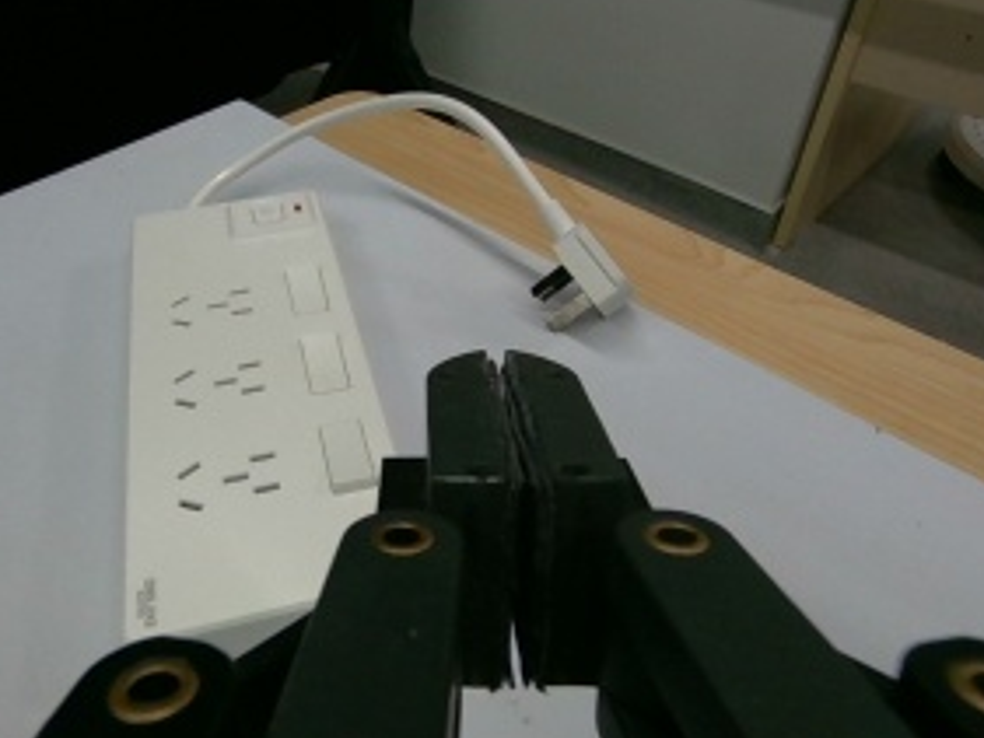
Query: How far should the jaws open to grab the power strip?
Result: about 8.6 centimetres
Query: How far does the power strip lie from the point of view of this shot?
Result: about 25.9 centimetres
